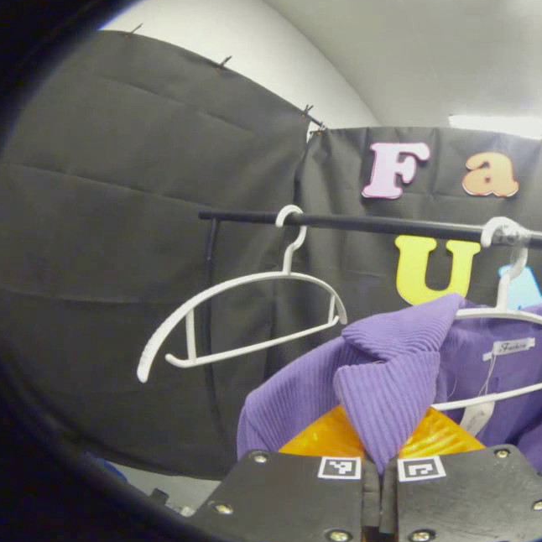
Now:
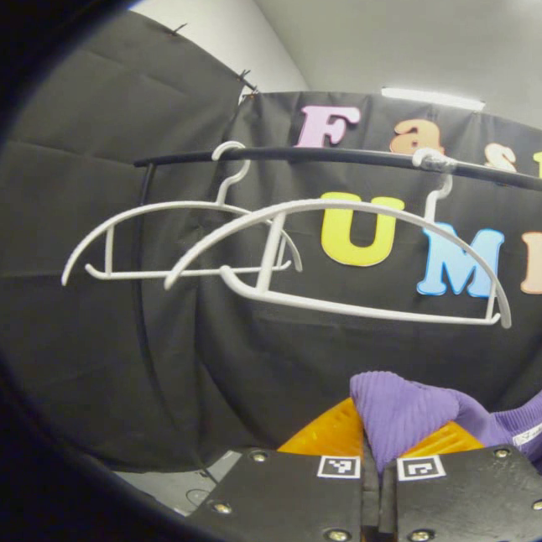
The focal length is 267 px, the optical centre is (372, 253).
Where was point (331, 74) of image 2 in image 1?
[395, 102]
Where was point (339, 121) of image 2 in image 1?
[409, 158]
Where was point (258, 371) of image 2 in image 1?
hidden
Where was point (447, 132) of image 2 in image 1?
[519, 163]
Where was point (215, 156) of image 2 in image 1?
[278, 221]
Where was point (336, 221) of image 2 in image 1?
[411, 264]
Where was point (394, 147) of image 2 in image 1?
[467, 184]
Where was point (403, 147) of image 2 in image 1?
[476, 183]
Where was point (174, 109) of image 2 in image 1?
[240, 148]
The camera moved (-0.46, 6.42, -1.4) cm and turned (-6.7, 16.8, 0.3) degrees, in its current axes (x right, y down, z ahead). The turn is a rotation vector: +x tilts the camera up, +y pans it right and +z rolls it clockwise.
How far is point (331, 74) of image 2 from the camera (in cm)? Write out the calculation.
In image 1: (395, 102)
Lens distortion: too large to triangulate
Depth by eye ≈ 236.2 cm
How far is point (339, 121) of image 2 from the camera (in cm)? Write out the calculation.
In image 1: (409, 158)
Lens distortion: too large to triangulate
Depth by eye ≈ 107.4 cm
